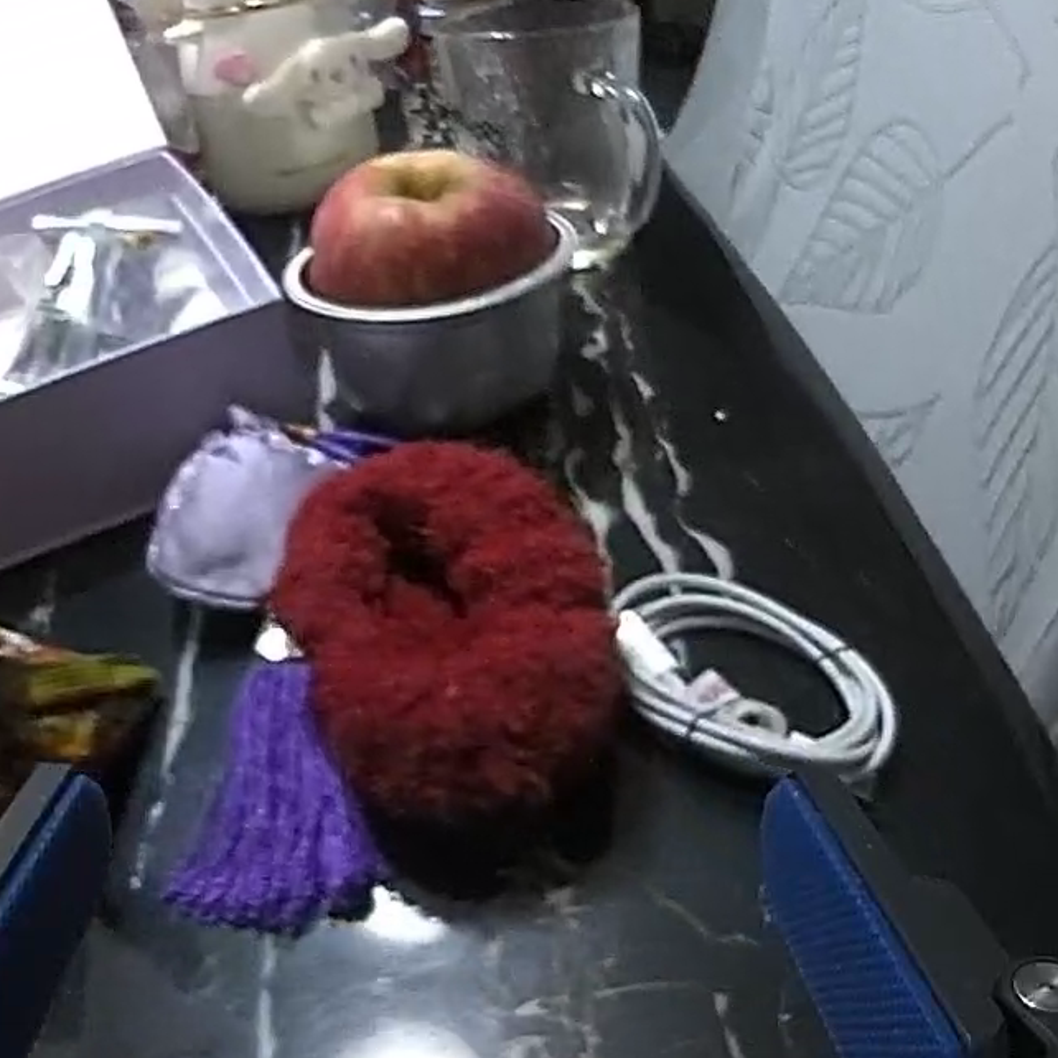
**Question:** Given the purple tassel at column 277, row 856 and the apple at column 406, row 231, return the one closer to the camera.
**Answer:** the purple tassel

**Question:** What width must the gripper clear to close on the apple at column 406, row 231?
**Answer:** 75mm

